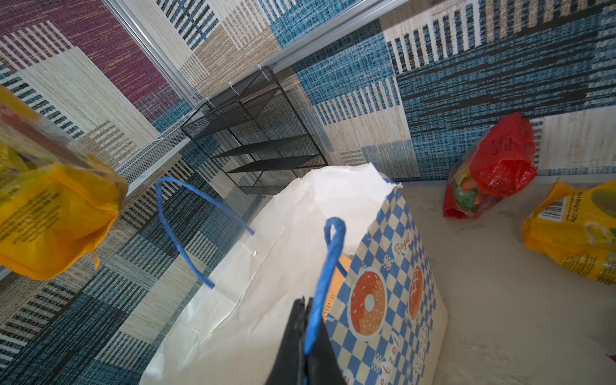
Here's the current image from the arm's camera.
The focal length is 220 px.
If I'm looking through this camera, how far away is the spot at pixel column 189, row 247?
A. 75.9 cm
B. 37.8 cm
A
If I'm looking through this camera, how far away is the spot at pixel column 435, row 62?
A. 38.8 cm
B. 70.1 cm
A
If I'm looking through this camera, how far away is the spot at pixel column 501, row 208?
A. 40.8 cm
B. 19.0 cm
A
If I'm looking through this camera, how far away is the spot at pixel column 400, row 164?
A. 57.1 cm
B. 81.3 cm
A
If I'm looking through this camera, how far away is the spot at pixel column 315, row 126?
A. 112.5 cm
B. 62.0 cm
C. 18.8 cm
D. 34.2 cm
B
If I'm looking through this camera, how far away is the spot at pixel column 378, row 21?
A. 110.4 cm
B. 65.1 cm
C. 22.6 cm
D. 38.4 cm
D
